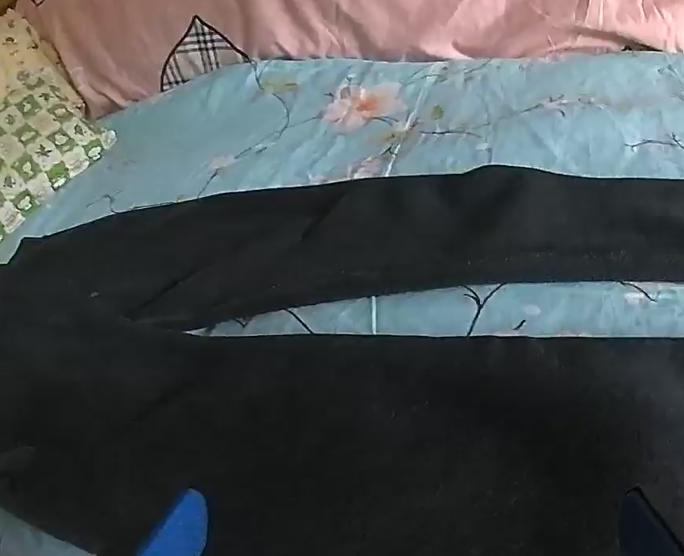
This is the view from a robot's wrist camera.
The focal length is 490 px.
How far does the camera sit from pixel 27,499 (millimetres)? A rough figure will do. 209
Seen from the camera, which is farther off, pixel 385,219 or pixel 311,386? pixel 385,219
Where along the depth axis is pixel 283,486, counting from the camera (millimetres)? A rough figure will do. 171
I want to know how far pixel 352,171 is from the camera. (in millimetres) A rough figure will do. 426
How far does pixel 575,439 lie from the point of view of this shot (millimetres)? A rough figure will do. 142
100 millimeters: is pixel 576,283 farther than that from the camera? (Y/N) Y
Pixel 311,386 to pixel 27,499, how far (millimetres)? A rough figure will do. 178
How far is pixel 352,171 from pixel 385,219 (millimetres)? A rough figure will do. 123
